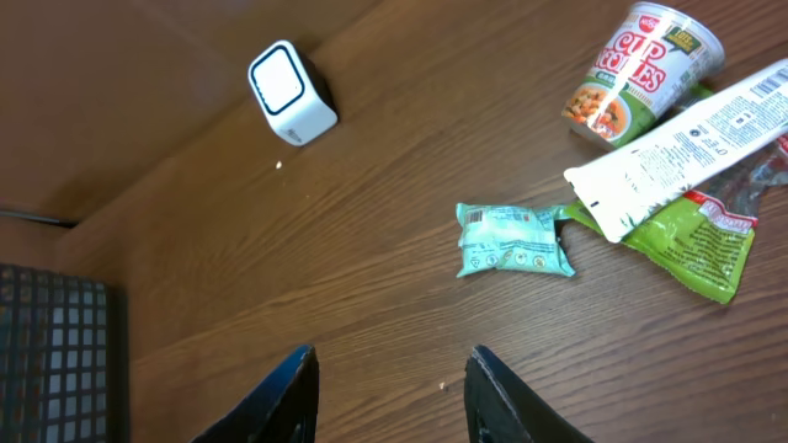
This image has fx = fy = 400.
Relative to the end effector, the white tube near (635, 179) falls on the right.
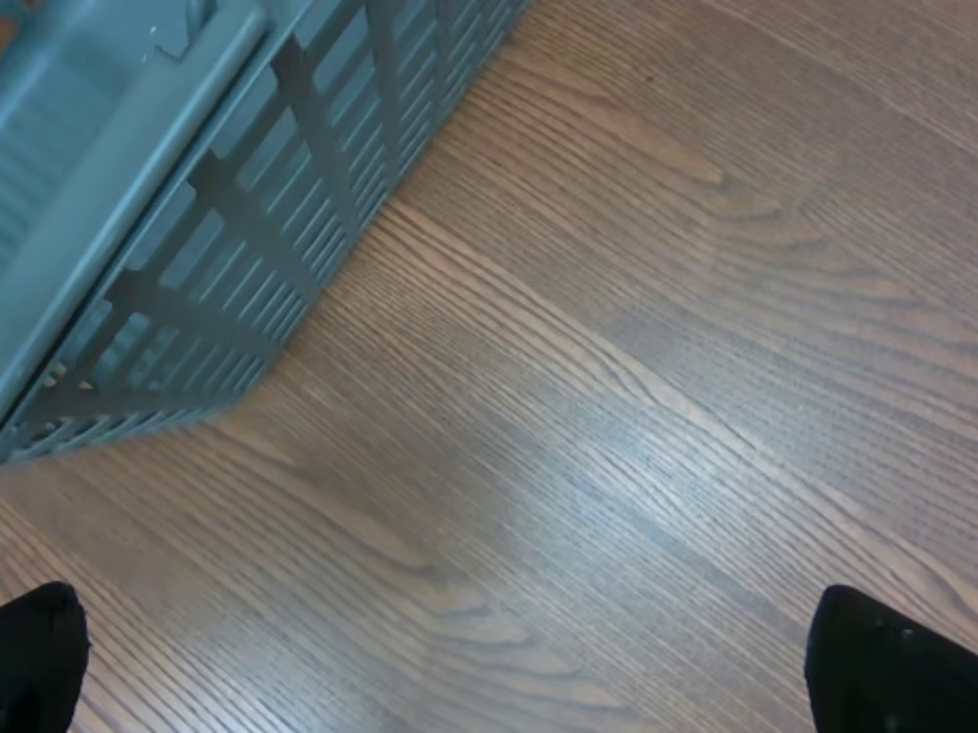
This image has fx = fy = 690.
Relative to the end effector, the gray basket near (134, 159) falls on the left.
